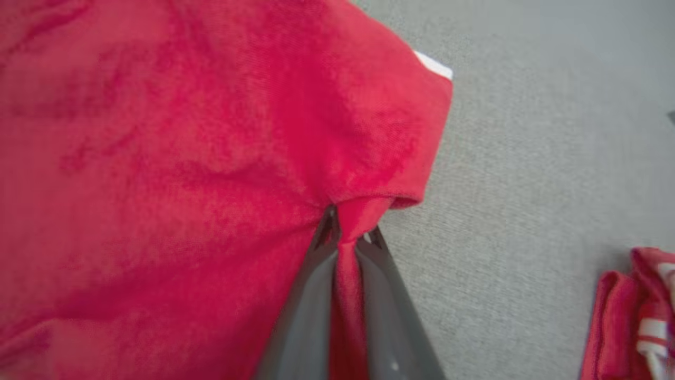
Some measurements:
What's the length of the vector from the surface at column 574, row 85 to the red garment near column 158, row 159? Answer in cm.
roughly 29.7 cm
What's the length of the vector from the surface at column 166, row 254 to the surface at column 533, row 282? Answer in cm.
About 18.3 cm.
what is distance of the surface at column 605, row 357 to the camera
Answer in cm.
13.4 cm.
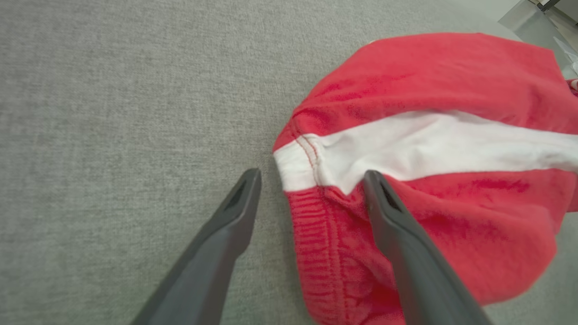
What's the length of the vector from the garment near column 443, row 140 to the surface at column 353, row 35? Answer in cm.
roughly 12.7 cm
What's the length of the vector from the surface at column 362, row 156 to the surface at column 481, row 131? Answer in cm.
About 7.0 cm.
what is distance of the garment near column 443, row 140 to the camera
Answer in cm.
11.6 cm.
